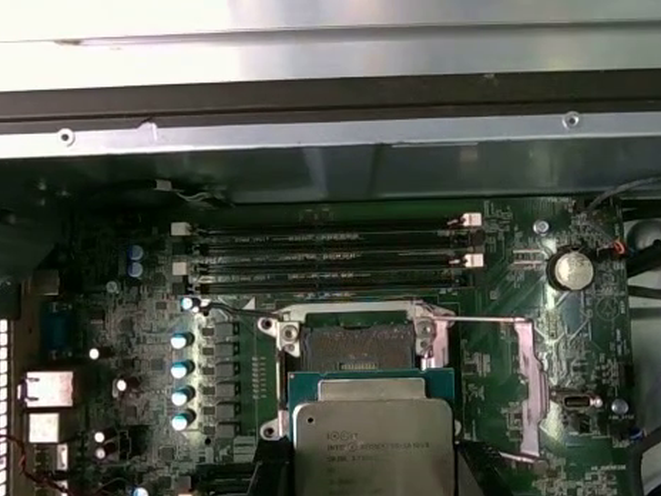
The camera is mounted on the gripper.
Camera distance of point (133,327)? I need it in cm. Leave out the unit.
30

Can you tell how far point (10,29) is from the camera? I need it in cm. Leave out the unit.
33

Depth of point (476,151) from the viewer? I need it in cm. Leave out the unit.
20

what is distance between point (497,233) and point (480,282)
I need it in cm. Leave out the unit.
3

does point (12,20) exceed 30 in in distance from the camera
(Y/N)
N

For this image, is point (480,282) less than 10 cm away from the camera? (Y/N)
N

